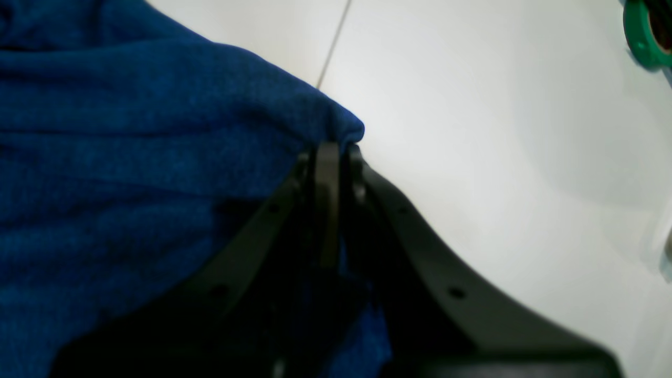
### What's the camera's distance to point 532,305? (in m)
0.186 metres

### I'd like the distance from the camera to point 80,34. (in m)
0.110 metres

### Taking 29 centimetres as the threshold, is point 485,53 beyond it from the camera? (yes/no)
no

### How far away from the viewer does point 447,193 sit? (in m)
0.170 metres

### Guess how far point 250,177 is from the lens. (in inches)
4.9 inches

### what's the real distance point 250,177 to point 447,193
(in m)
0.113 metres

